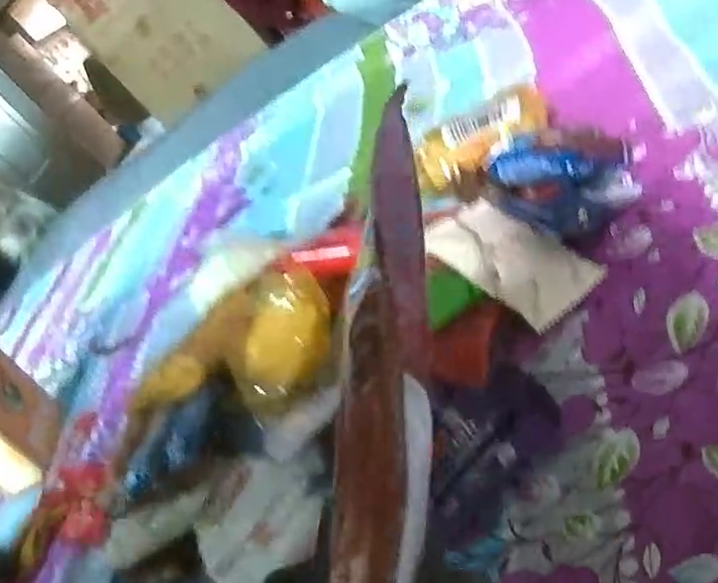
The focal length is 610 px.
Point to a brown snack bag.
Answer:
(381,380)

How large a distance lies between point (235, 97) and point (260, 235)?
0.633m

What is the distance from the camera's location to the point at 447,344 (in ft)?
0.891

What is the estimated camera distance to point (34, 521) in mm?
293

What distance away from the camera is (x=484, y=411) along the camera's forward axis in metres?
0.236

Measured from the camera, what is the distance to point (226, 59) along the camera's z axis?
1.657m

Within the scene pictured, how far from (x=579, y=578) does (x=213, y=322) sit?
249 mm

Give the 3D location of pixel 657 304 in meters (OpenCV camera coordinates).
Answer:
(0.123, 0.002, 0.232)

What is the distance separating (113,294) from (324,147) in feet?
1.036

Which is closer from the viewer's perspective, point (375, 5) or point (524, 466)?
point (524, 466)

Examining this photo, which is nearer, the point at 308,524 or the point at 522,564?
the point at 522,564

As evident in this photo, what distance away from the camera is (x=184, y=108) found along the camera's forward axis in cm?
176.3

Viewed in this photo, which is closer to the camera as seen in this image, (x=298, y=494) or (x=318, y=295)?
(x=298, y=494)

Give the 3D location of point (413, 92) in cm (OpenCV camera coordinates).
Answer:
(5.2, -19.5, 57.0)

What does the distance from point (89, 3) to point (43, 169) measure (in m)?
1.119

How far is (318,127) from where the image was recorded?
0.660 metres

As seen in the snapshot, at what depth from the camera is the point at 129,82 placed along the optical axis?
67.59 inches

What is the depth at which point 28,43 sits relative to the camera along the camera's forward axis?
13.321 ft
